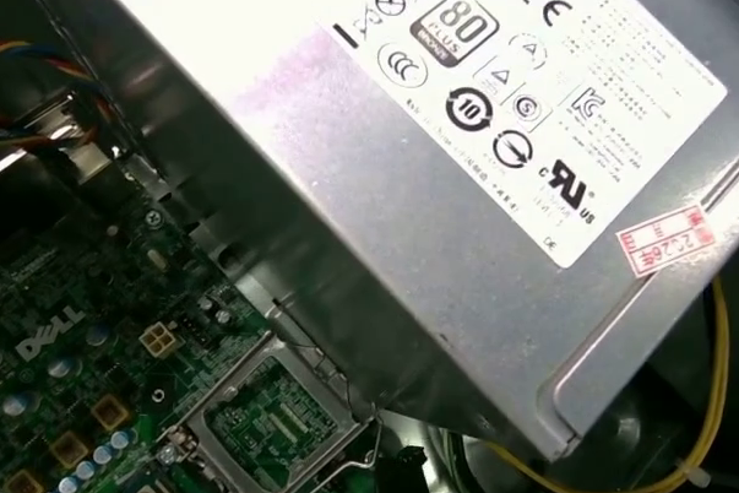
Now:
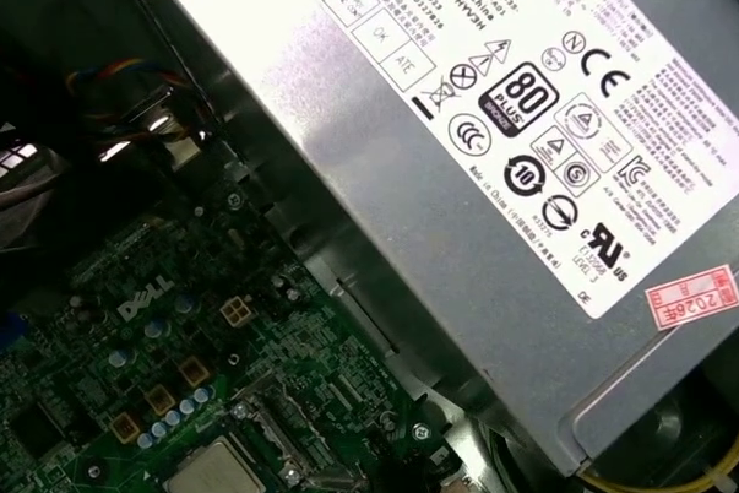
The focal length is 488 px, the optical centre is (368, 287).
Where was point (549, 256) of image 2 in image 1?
[506, 199]
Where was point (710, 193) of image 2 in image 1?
[670, 125]
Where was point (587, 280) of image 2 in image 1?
[551, 223]
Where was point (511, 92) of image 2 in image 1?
[446, 20]
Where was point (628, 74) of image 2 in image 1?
[570, 3]
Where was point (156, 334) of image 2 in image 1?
[63, 373]
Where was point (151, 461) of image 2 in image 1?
out of view
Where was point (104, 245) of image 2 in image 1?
out of view
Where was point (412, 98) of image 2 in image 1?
[333, 25]
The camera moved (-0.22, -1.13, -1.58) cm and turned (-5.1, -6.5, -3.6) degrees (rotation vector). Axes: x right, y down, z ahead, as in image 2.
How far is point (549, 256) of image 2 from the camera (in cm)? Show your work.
Match in image 1: (506, 199)
Lens distortion: small
With the camera's turn undone = (506, 199) rotated by (5.1, 6.5, 3.6) degrees = (579, 160)
Parallax in y = 160 - 256 = -96 px
Pixels from centre = 160 - 287 = -127 px
Depth = (focal length × move down - pixels from centre × move ahead) / parallax = (488 × (-1.13) - (-127) × (-1.58)) / (-96) = (-551.44 - 200.66) / (-96) = -752.1 / (-96) = 7.8 cm
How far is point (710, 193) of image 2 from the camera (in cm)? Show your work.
Match in image 1: (670, 125)
Lens distortion: small
With the camera's turn undone = (670, 125) rotated by (5.1, 6.5, 3.6) degrees = (778, 83)
Parallax in y = 83 - 193 = -110 px
Pixels from centre = 83 - 287 = -204 px
Depth = (focal length × move down - pixels from centre × move ahead) / parallax = (488 × (-1.13) - (-204) × (-1.58)) / (-110) = (-551.44 - 322.32) / (-110) = -873.76 / (-110) = 7.9 cm
